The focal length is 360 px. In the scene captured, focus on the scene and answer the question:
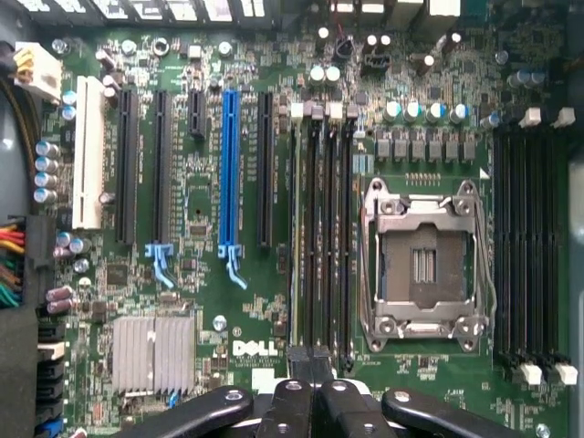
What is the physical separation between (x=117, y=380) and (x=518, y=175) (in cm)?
26.6

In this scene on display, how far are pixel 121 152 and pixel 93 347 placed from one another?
11.7 centimetres

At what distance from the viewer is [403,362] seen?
216 millimetres

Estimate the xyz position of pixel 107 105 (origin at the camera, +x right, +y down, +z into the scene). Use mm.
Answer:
(-112, -72, 216)

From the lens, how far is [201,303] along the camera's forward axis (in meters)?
0.21

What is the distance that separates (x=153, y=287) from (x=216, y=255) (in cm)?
4.2

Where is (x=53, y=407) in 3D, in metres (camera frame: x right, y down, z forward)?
(-0.137, 0.106, 0.204)

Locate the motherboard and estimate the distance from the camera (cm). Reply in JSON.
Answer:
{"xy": [201, 182], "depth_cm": 21.7}

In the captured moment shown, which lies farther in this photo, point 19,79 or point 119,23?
point 119,23

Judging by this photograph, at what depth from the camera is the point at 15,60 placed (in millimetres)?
178

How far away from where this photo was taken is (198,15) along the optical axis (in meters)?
0.21

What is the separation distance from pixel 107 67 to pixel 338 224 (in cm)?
16.8

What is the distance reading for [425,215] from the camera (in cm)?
21.1

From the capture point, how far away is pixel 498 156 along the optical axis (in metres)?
0.22

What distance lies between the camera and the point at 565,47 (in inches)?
8.79

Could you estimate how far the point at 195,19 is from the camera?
21.3cm
